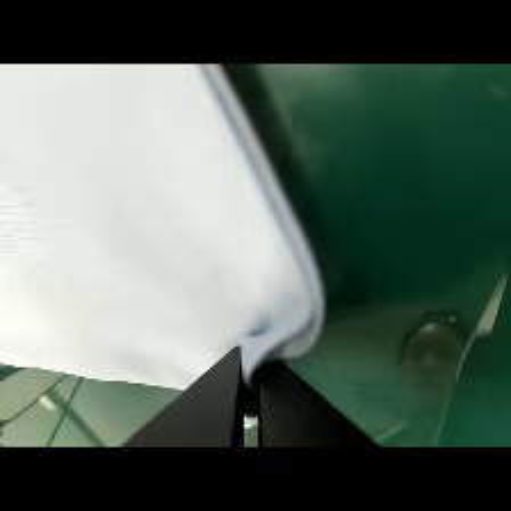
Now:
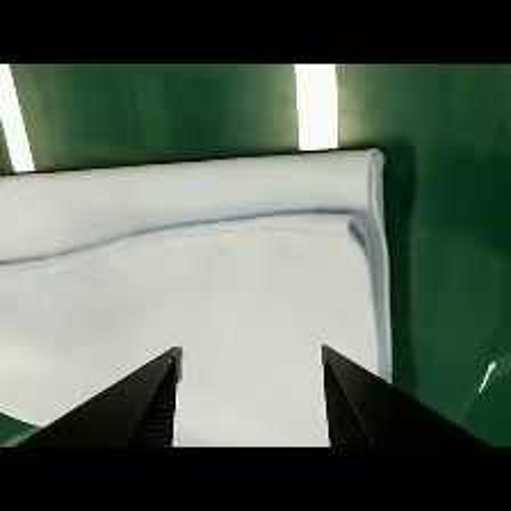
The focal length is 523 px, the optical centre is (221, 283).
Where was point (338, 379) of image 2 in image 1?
on the gripper
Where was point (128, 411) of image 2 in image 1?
on the gripper
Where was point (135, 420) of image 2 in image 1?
on the gripper
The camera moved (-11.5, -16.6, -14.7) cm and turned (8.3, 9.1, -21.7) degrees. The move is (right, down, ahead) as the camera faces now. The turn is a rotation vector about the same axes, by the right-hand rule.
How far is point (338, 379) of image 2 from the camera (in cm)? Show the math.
Match in image 1: it moves with the camera, so can't triangulate
Estimated depth ≈ 16.2 cm
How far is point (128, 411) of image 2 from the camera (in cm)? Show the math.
Match in image 1: it moves with the camera, so can't triangulate
Estimated depth ≈ 11.8 cm
